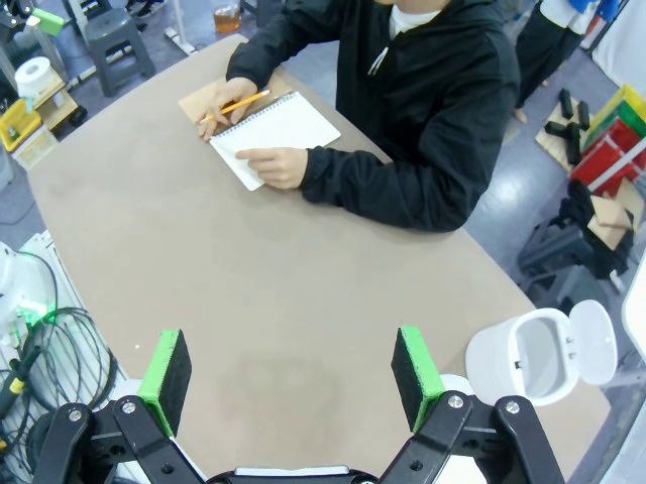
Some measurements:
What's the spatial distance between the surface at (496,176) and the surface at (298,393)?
Roughly 1684 millimetres.
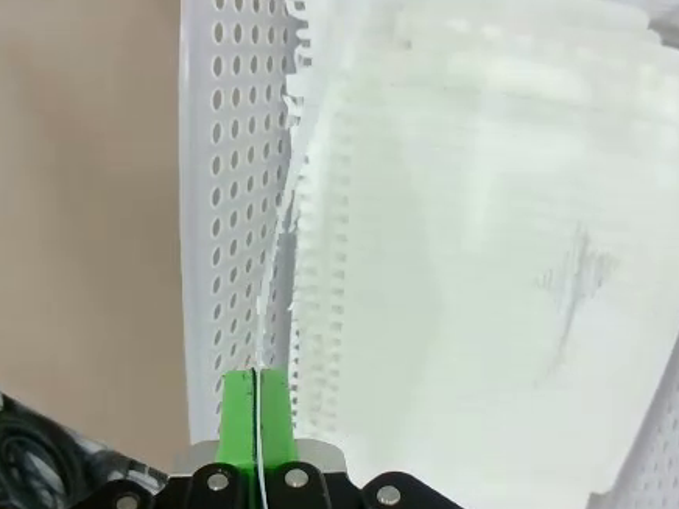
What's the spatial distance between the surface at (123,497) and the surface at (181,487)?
Roughly 13 millimetres.
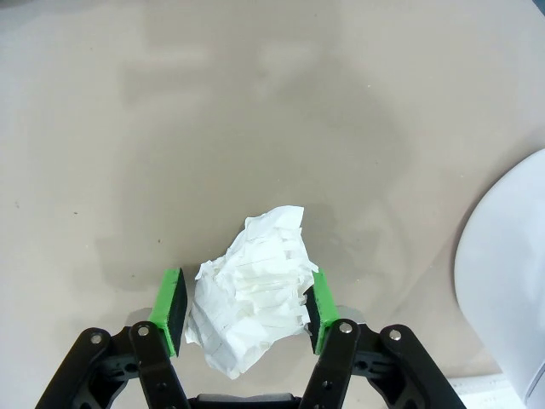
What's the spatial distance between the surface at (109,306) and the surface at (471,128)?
Roughly 219 millimetres.
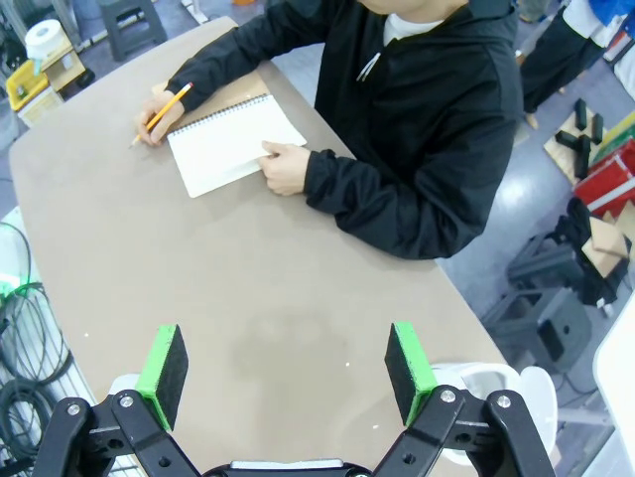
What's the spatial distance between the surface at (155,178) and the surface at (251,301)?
Roughly 277 millimetres.
